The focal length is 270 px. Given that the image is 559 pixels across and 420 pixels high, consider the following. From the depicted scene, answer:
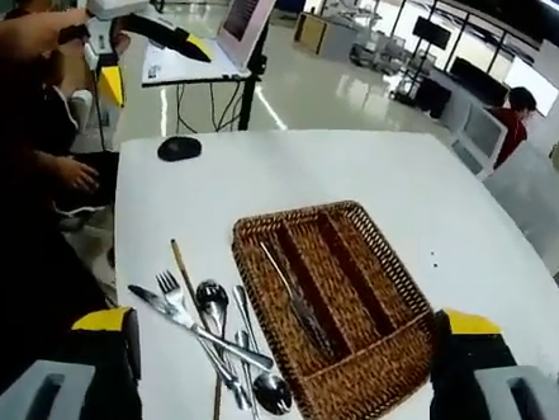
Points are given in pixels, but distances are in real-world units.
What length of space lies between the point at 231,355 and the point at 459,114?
4.794 m

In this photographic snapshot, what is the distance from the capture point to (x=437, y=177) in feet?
2.585

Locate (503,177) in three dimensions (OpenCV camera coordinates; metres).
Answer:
(0.994, -0.128, 0.875)

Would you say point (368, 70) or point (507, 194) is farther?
point (368, 70)

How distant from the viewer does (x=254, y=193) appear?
541 millimetres

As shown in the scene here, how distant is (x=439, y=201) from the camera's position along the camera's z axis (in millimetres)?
688

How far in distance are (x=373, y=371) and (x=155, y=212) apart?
0.450 m

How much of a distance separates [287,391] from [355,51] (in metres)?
6.044

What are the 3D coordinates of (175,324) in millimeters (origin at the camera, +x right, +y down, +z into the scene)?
(-145, 161, 332)

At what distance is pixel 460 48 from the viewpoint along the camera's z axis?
4.124 meters

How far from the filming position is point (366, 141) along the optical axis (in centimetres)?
81.7

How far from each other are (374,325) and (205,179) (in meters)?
0.421

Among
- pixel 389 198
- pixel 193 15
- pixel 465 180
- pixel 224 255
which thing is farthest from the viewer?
pixel 193 15

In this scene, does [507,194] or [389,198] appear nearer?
[389,198]

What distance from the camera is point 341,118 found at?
9.554ft

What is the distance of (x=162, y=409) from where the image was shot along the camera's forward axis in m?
0.244

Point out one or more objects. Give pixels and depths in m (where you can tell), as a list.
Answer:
- black mouse (179,147): 0.549 m
- stand (194,75): 0.546 m
- tray (369,279)

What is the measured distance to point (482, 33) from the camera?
3572 millimetres
